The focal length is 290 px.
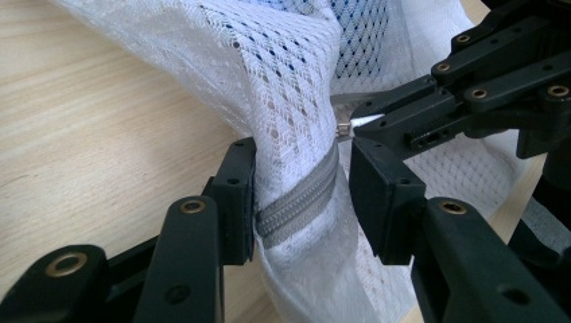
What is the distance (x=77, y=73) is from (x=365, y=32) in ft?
0.512

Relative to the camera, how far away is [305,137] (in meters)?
0.094

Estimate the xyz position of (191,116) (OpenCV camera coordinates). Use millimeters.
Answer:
(-48, -23, 153)

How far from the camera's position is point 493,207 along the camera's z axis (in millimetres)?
203

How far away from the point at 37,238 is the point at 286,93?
0.345ft

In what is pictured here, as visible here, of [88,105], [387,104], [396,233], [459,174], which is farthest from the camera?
[459,174]

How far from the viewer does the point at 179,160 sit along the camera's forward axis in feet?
0.459

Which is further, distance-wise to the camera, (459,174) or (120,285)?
(459,174)

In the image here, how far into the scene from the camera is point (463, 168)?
0.197 meters

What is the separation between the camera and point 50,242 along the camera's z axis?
10.7cm

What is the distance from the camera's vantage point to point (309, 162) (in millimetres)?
93

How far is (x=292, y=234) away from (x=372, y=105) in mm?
62

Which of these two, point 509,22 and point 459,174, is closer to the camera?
point 509,22

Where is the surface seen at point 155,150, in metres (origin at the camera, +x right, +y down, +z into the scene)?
(-0.061, -0.005, 0.138)

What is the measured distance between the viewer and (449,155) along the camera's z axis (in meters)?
0.195

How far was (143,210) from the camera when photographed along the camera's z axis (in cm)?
12.4

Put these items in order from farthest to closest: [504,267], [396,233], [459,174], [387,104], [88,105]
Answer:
[459,174], [88,105], [387,104], [396,233], [504,267]

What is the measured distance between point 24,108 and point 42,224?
0.175 feet

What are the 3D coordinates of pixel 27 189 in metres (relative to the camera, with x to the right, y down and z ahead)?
(-0.100, 0.011, 0.112)

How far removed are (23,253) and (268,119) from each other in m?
0.100

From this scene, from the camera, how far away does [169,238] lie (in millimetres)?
61

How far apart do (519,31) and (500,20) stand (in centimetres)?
1.1

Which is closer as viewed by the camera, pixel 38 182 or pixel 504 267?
pixel 504 267
